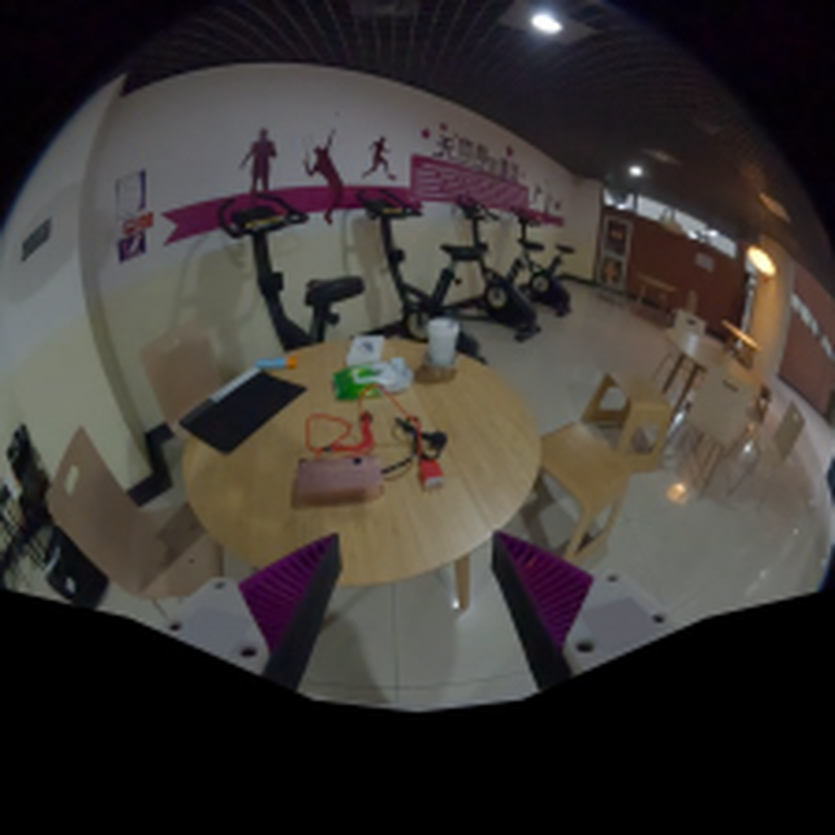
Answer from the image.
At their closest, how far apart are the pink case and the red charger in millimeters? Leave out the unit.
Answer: 77
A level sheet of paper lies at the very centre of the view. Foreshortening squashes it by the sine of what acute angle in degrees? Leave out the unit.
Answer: 37
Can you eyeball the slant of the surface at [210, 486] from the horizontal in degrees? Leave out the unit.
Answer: 0
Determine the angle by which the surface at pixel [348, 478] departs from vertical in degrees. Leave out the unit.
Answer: 88
